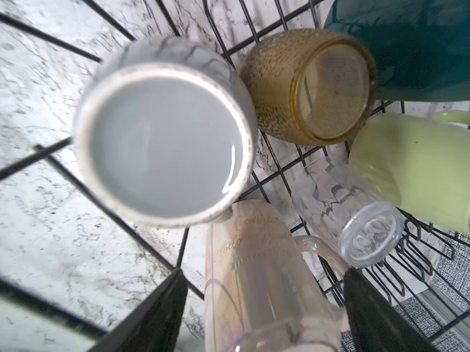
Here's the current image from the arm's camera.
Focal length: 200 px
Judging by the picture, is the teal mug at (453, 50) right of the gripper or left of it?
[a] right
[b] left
[a]
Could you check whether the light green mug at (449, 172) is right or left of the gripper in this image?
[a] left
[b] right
[b]
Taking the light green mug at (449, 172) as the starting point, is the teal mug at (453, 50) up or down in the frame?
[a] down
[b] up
[b]
